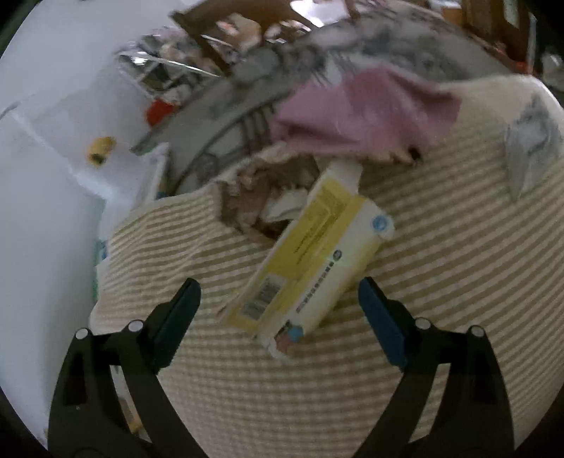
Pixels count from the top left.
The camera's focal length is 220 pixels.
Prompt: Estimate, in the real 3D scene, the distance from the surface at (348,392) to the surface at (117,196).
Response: ~16.4 inches

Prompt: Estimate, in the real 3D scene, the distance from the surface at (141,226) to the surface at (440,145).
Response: ~13.5 inches

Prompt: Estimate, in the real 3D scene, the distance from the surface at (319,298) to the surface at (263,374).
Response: ~3.3 inches

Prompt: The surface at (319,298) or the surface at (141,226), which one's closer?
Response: The surface at (319,298)

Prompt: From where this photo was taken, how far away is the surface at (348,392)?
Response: ~4.3 inches

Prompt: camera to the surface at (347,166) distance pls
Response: ~4.9 inches

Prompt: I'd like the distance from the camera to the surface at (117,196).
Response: ~11.8 inches

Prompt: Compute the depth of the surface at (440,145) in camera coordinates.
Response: ~5.5 inches

